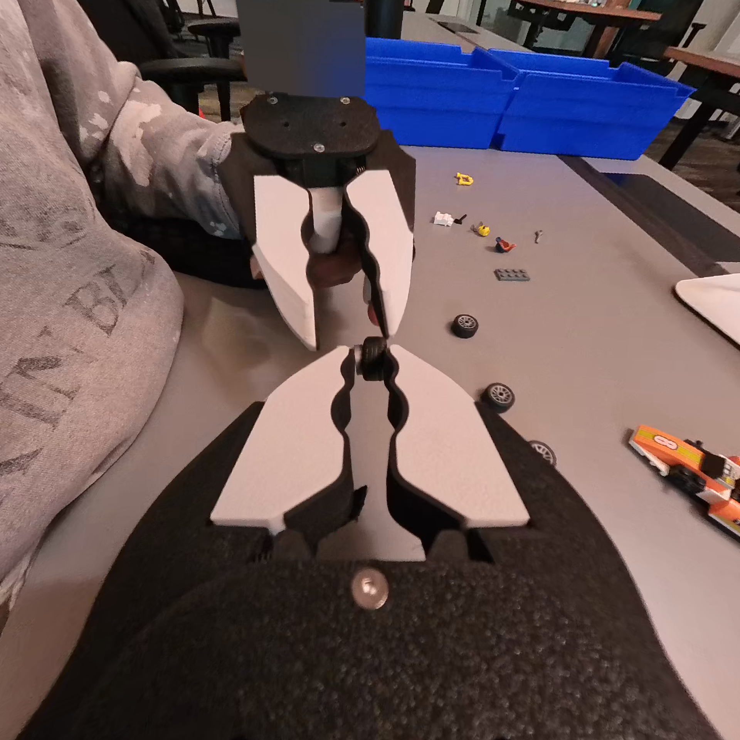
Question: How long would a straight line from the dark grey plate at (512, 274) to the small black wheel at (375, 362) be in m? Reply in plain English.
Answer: Straight-line distance, the dark grey plate at (512, 274) to the small black wheel at (375, 362): 0.245 meters.

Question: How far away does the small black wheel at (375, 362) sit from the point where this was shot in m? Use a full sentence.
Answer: The small black wheel at (375, 362) sits 0.139 meters from the camera.

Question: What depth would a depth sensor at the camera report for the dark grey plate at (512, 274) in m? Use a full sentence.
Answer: The z-distance from the camera to the dark grey plate at (512, 274) is 0.316 meters.

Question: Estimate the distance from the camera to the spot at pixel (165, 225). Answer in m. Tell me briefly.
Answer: The depth of the spot at pixel (165, 225) is 0.302 meters.

